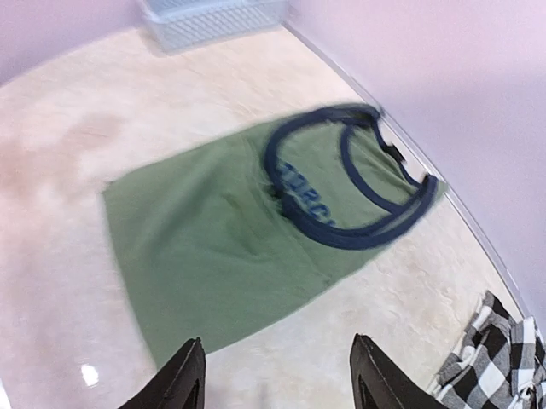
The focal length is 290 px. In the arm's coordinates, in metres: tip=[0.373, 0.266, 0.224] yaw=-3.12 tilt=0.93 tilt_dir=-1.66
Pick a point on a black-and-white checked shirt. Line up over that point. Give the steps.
Black-and-white checked shirt: at (493, 370)
Going straight down, the gripper lands at: (250, 348)
Offset right in the picture: about 0.305 m
Offset up in the picture: about -0.074 m
Picture right, in the arm's axes = (cos(yaw), sin(yaw)) = (cos(-3.12), sin(-3.12)) = (-1.000, -0.022)
Picture up, in the arm's axes = (-sin(yaw), cos(yaw)) = (0.022, -1.000)
Move = offset right * picture right + offset up * picture up = 0.305 * (-1.000, -0.022) + (-0.074) * (0.022, -1.000) = (-0.307, 0.067) m
Goal = tip + move = (0.373, 0.266) + (-0.307, 0.067) = (0.066, 0.333) m
Length of the move = sqrt((-0.307)^2 + 0.067^2) = 0.314 m
Lined up before the move (within 0.02 m)? 0.314 >= 0.02, so no
